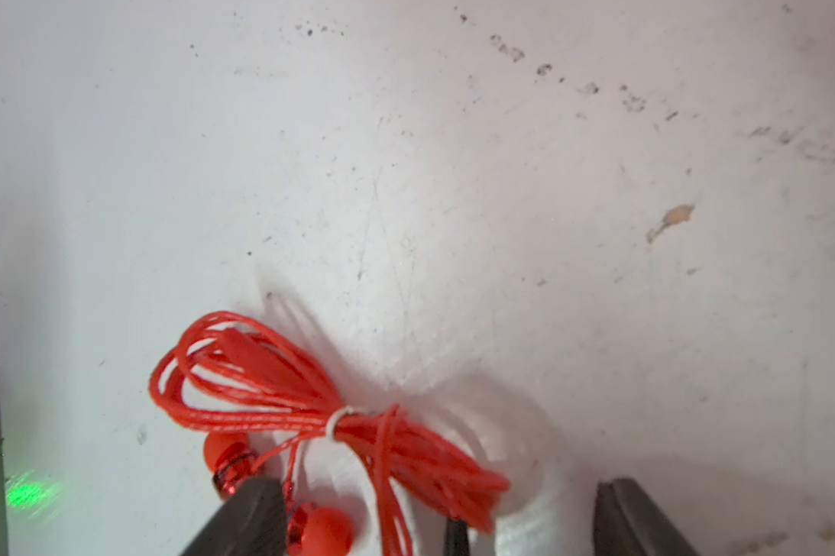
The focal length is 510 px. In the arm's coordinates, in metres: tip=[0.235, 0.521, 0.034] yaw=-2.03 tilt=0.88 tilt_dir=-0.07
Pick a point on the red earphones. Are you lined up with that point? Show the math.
Red earphones: pixel (327, 434)
Spot straight below the gripper: (477, 498)
Gap right in the image ~ -0.039 m
Gap up in the image ~ 0.011 m
Image right, in the arm's axes = (cos(yaw), sin(yaw)) = (cos(-2.03), sin(-2.03)) = (-0.443, -0.896)
Image up, in the arm's axes = (-sin(yaw), cos(yaw)) = (0.896, -0.443)
Move = gap right * image right + gap up * image up = -0.039 * (-0.443, -0.896) + 0.011 * (0.896, -0.443) = (0.027, 0.030) m
Goal = tip + move = (0.235, 0.521) + (0.027, 0.030) = (0.262, 0.551) m
Length of the move = sqrt(0.027**2 + 0.030**2) = 0.040 m
Lined up (within 0.02 m)? 0.040 >= 0.02, so no
